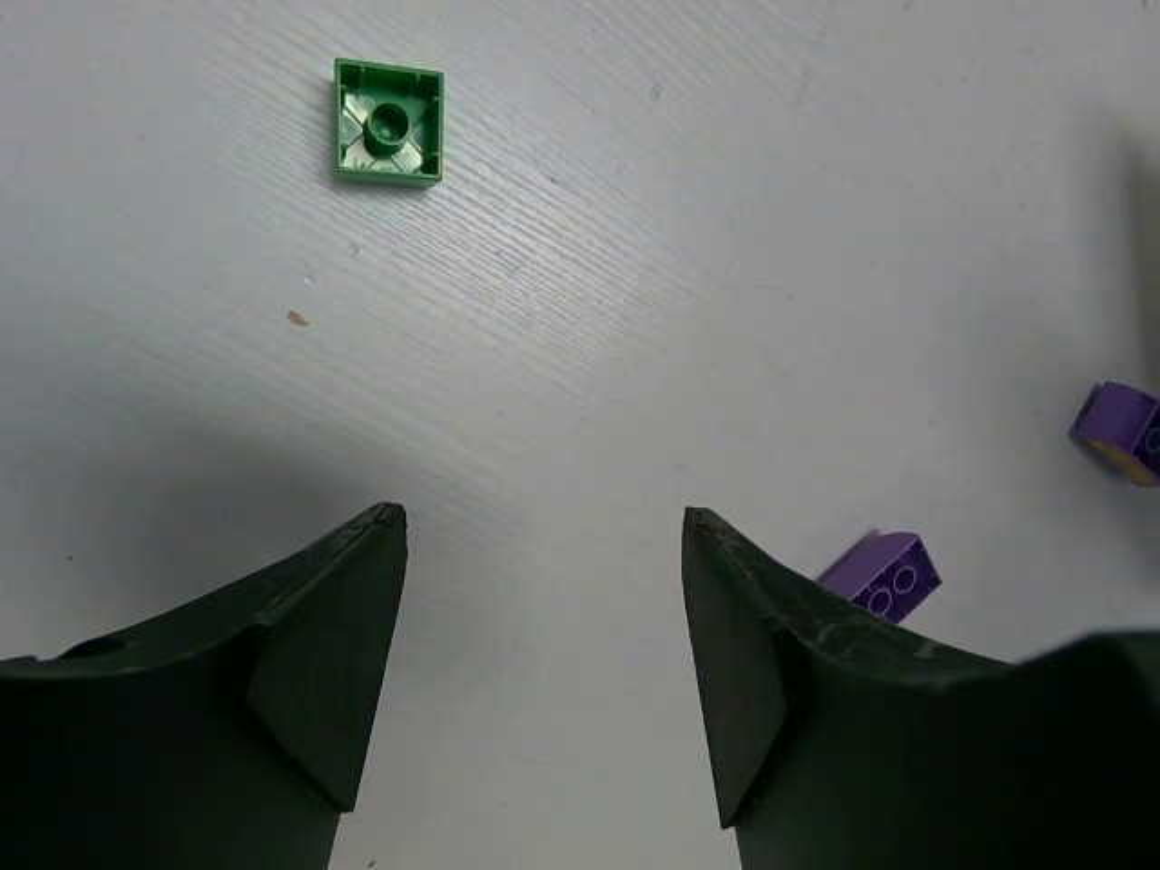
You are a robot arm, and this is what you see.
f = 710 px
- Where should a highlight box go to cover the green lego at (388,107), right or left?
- Left
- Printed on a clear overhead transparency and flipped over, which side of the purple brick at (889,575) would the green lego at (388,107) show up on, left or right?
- Right
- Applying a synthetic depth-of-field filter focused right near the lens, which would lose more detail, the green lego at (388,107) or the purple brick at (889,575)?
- The purple brick
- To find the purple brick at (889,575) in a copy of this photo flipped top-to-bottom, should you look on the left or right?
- Right
